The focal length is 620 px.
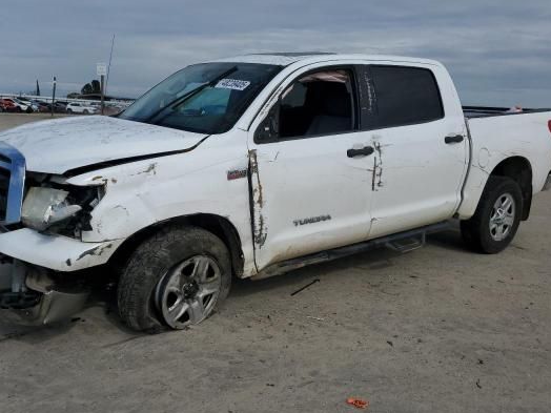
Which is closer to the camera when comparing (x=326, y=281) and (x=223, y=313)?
(x=223, y=313)

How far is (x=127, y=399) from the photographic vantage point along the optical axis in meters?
3.32

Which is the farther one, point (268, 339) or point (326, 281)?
point (326, 281)

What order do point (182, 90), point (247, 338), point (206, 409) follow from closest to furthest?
point (206, 409) < point (247, 338) < point (182, 90)

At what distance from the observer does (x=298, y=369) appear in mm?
3748

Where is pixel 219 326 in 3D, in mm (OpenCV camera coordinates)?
(-395, 840, 4318)

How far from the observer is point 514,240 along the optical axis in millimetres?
7179

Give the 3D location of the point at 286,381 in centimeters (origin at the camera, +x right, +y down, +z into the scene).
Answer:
(6, 102, 358)

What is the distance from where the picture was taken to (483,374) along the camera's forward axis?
3.80m

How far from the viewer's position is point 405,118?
5.24m

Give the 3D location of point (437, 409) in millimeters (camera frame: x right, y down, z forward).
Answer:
(874, 1093, 3370)

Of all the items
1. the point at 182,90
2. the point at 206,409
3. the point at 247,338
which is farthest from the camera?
the point at 182,90

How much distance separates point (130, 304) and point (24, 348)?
744 millimetres

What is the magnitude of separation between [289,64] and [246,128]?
0.77 meters

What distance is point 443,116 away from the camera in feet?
18.2

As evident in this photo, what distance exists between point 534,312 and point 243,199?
2.51 metres

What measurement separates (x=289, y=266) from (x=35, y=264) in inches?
72.0

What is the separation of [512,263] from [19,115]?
5050 centimetres

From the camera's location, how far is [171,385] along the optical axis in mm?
3492

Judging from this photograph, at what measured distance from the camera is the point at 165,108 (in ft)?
15.8

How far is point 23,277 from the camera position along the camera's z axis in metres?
3.68

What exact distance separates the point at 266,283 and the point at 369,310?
96 cm
